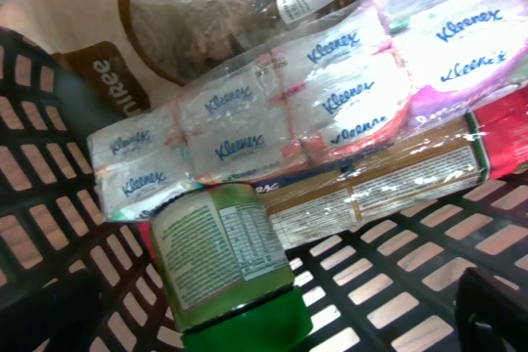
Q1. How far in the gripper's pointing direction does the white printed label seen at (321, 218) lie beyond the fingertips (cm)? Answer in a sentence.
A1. The axial distance from the jaws to the white printed label seen at (321, 218) is 10.8 cm.

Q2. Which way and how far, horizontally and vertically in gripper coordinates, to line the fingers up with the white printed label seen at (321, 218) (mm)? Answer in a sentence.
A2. It's 46 mm right and 46 mm down in the gripper's frame.

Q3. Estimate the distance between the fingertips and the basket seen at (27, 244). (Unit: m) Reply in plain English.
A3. Straight-line range from the fingertips to the basket seen at (27, 244): 0.113 m.

